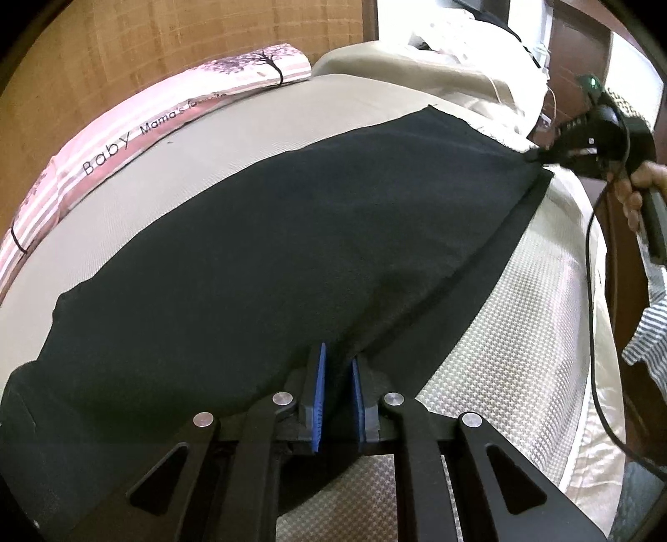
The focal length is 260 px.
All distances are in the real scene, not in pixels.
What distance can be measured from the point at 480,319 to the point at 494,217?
0.098 meters

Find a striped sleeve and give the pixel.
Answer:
(650, 334)

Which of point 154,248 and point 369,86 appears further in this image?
point 369,86

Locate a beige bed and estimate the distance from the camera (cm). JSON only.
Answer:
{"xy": [521, 300], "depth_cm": 13.7}

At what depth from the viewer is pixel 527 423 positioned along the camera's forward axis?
0.308 feet

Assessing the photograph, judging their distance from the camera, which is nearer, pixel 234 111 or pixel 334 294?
pixel 334 294

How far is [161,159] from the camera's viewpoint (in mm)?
272

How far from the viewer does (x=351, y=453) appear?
0.319 feet

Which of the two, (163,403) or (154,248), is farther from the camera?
(154,248)

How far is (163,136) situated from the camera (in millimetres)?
311

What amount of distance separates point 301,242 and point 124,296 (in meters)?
0.136

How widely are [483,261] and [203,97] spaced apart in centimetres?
46.9

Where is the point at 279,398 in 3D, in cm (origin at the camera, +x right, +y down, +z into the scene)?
(-1.8, 3.8, 7.6)

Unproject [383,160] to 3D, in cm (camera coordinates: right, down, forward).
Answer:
(4.6, -11.3, 21.9)

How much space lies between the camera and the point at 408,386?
11.6 centimetres

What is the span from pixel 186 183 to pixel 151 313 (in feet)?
0.528

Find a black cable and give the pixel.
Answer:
(592,334)

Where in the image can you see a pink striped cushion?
(125, 138)

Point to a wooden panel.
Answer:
(167,42)

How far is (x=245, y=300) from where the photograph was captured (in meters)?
0.139

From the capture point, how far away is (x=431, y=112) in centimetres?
30.4

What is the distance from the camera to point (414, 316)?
0.136 meters

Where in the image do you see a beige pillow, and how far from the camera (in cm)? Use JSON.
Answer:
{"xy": [417, 84], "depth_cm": 50.7}
